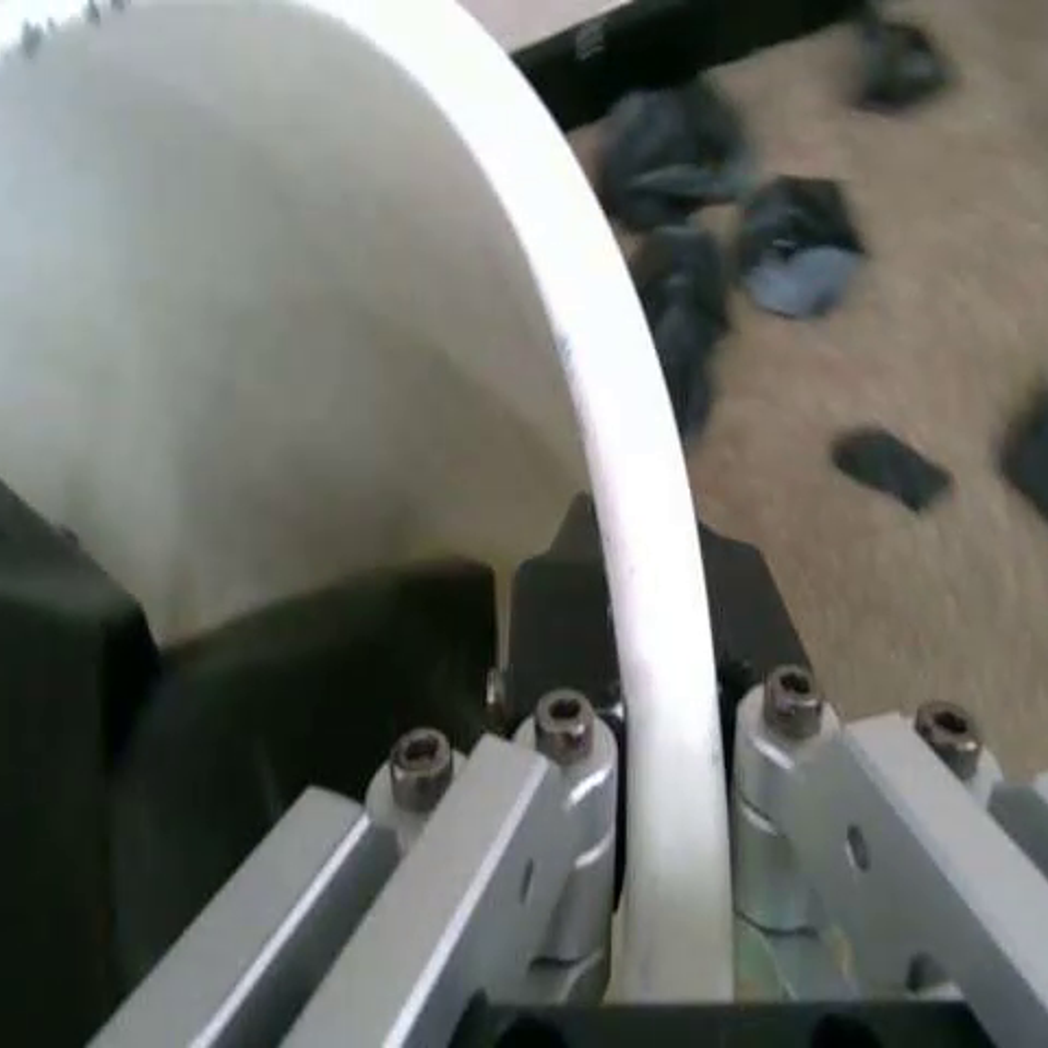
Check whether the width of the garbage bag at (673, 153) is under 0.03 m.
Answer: no
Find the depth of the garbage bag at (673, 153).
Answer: 40.3 cm
